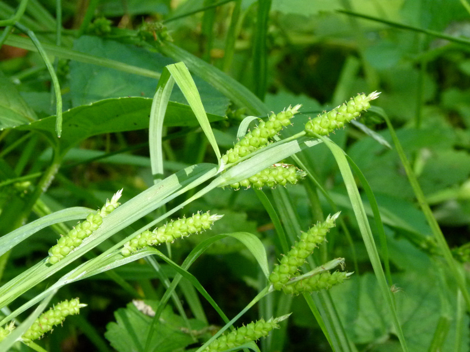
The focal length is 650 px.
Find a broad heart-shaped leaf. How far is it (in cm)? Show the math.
Pixel: (111, 119)
Opposite edges: (18, 129), (221, 116)
Apparent size = sqrt((221 - 18)^2 + (129 - 116)^2) = 203 px
Physical size: about 4.5 cm
Distance from the camera = focal length * physical size / apparent size = 650 * 4.5 / 203 = 14.4 cm
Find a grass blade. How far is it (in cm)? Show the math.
Pixel: (159, 122)
Opposite edges: (154, 181), (165, 67)
Apparent size = sqrt((165 - 154)^2 + (181 - 67)^2) = 115 px
Physical size: about 2.3 cm
Distance from the camera = focal length * physical size / apparent size = 650 * 2.3 / 115 = 13.0 cm
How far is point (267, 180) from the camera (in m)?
0.112
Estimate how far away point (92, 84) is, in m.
0.159
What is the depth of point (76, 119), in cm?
14.3
